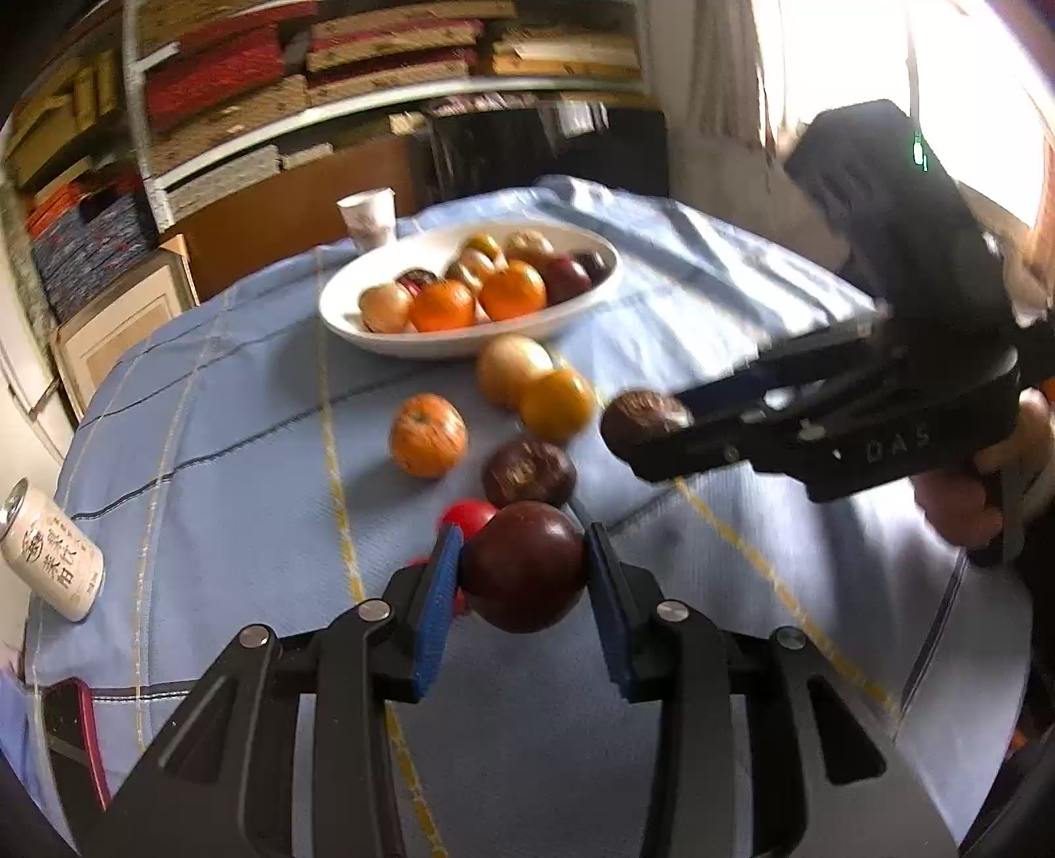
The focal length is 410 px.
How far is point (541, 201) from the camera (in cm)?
59.2
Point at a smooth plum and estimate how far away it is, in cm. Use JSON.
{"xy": [528, 571], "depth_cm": 10.6}
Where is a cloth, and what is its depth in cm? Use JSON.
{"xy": [218, 410], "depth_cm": 26.9}
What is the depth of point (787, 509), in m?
0.168
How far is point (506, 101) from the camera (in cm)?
114.3
